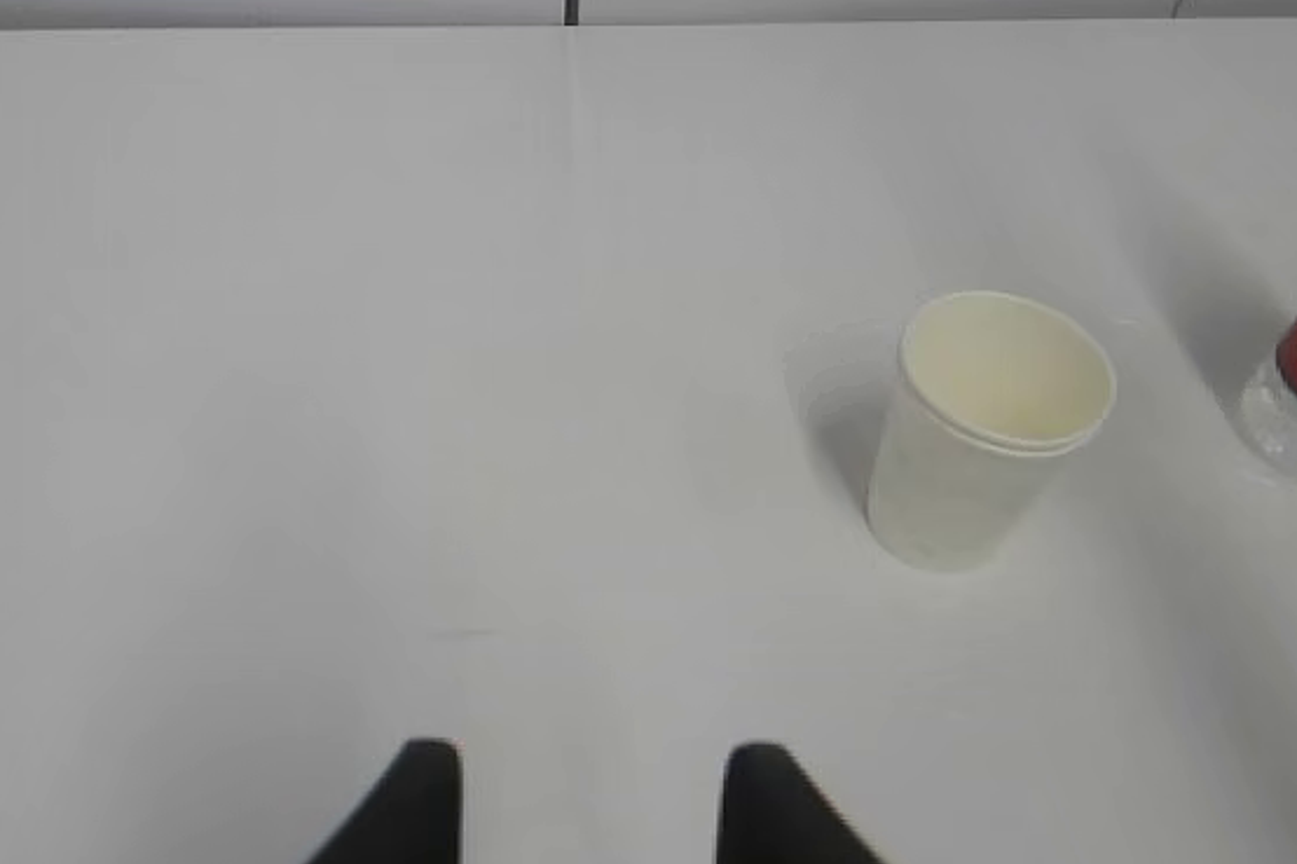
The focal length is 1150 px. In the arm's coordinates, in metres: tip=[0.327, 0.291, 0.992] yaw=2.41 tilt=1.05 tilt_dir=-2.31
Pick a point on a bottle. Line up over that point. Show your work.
Bottle: pixel (1295, 394)
Spot straight below the gripper: below the image
Error right in the image ≈ 0.276 m
Error up in the image ≈ 0.264 m
Image right, in the arm's axes = (cos(yaw), sin(yaw)) = (cos(2.41), sin(2.41)) = (-0.744, 0.668)
Image up, in the arm's axes = (-sin(yaw), cos(yaw)) = (-0.668, -0.744)
Move = error right × image right + error up × image up = 0.276 × (-0.744, 0.668) + 0.264 × (-0.668, -0.744) = (-0.382, -0.012) m
Target = tip + move = (0.327, 0.291) + (-0.382, -0.012) = (-0.055, 0.279) m
Length of the move = √((-0.382)² + (-0.012)²) = 0.382 m
Already lined up (within 0.02 m)? 0.382 ≥ 0.02, so no
